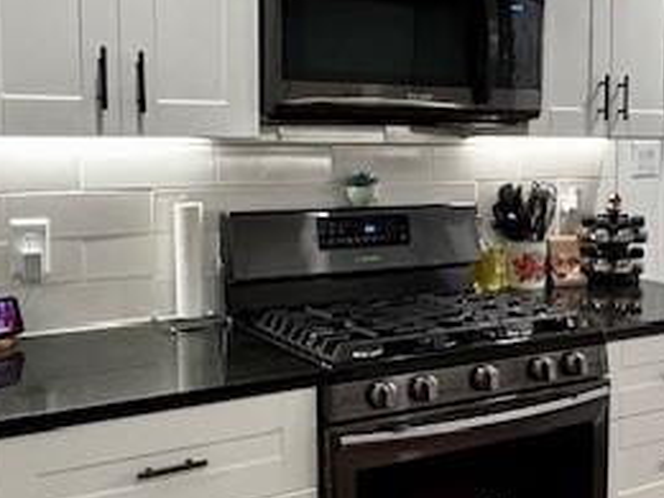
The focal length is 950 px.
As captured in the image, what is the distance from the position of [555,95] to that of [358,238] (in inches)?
29.0

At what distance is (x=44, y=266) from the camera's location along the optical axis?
2.45 m

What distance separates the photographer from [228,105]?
2.32 metres

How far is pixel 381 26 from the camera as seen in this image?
2.46 metres

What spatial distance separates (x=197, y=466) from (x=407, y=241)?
3.65 ft

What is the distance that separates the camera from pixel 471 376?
7.34 ft

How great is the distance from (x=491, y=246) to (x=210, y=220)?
962 millimetres

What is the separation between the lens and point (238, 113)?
91.8 inches

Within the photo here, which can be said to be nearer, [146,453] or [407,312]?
[146,453]

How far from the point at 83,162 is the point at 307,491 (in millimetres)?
1022

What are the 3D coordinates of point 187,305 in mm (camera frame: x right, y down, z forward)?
(-380, 149, 2615)

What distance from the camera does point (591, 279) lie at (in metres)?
3.12

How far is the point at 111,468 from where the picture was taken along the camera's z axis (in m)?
1.91

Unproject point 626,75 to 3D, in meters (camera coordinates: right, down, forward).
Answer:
(0.94, -0.55, 2.92)

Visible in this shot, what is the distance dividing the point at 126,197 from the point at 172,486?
0.87 meters

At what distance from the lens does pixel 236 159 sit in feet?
8.83

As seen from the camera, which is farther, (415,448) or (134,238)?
(134,238)

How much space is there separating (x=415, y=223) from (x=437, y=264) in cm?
15

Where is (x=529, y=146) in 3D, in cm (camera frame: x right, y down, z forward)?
(68, -35, 317)

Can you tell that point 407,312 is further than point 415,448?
Yes

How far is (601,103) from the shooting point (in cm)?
289
